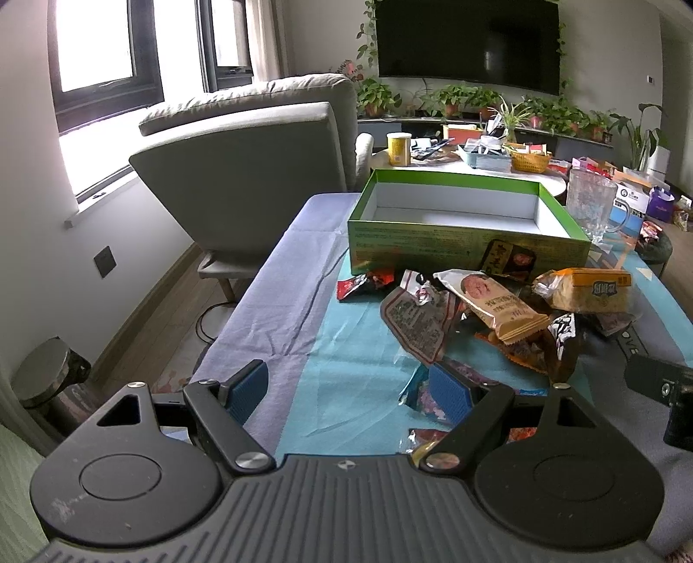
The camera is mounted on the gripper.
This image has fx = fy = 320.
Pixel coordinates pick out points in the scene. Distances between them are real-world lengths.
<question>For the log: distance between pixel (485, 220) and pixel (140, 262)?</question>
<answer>48.5 in or so.</answer>
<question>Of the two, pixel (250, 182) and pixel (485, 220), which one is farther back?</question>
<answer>The more distant is pixel (250, 182).</answer>
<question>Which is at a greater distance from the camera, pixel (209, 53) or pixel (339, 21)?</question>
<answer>Pixel (339, 21) is the more distant one.</answer>
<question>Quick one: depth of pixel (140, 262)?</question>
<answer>44.2 in.</answer>
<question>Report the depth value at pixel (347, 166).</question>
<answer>33.0 in, roughly.</answer>
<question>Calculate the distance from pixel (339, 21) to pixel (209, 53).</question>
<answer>About 46.6 in.</answer>
